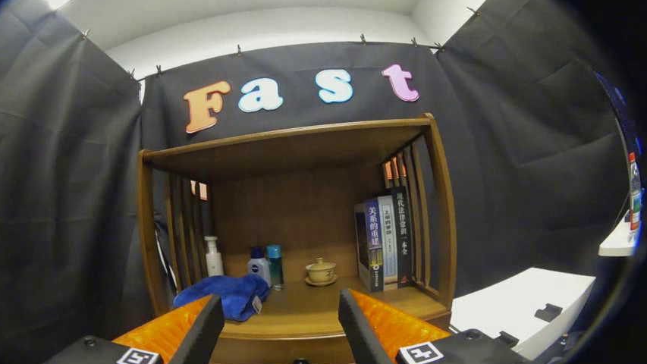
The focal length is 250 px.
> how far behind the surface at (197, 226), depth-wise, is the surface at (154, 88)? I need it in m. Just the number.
0.64
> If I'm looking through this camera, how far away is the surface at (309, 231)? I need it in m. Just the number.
0.75
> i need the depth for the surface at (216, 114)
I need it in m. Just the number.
1.24
